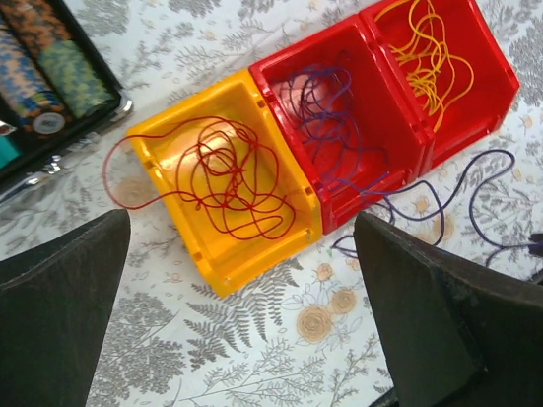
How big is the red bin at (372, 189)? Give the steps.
True size ≈ 16.9 cm
Opposite edges: (303, 39), (379, 192)
Apparent size = √((379 - 303)² + (192 - 39)²) = 171 px
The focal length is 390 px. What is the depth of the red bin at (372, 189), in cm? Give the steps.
Depth = focal length · true size / apparent size = 390 · 16.9 / 171 = 38.5 cm
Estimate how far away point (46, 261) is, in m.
0.092
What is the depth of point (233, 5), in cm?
42.3
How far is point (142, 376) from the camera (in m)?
0.391
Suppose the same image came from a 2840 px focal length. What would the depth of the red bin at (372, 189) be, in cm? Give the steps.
Depth = focal length · true size / apparent size = 2840 · 16.9 / 171 = 280.7 cm
